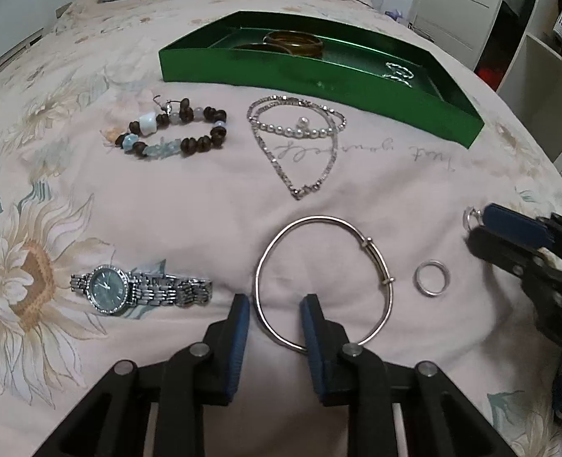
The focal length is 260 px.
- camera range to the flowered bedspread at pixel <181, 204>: 12.3 cm
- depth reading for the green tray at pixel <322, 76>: 17.3 cm
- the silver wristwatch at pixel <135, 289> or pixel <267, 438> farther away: the silver wristwatch at pixel <135, 289>
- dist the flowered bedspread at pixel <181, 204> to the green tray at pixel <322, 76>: 14.5 cm
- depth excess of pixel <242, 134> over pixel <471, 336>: 5.4 cm
